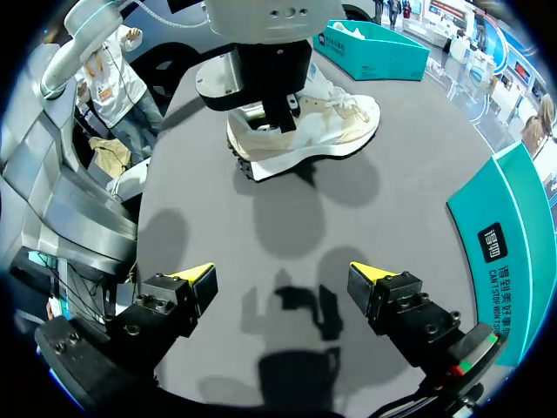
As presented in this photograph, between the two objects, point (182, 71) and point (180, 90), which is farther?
point (182, 71)

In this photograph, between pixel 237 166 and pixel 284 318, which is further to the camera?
pixel 237 166

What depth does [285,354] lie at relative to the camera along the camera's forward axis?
7.35 inches

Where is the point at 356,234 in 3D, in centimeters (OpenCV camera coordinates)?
(10.7, 4.9, 24.9)

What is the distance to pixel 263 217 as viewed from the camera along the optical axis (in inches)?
11.17

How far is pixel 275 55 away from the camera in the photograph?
0.408 feet

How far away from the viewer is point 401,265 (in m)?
0.216

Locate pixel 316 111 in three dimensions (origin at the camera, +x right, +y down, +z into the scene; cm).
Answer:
(5.0, -13.1, 24.4)

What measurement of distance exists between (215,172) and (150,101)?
104.3cm

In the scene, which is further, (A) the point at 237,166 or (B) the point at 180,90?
(B) the point at 180,90

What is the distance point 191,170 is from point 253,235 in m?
0.205

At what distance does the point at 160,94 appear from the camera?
1.680 meters

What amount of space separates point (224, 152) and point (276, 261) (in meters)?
0.242

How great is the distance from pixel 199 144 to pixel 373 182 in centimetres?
37.4

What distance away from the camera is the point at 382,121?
339 millimetres

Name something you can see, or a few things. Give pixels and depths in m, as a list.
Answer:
- shoe (335, 122): 0.265 m

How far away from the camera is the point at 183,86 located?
59.8cm

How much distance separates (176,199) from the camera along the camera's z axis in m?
0.328
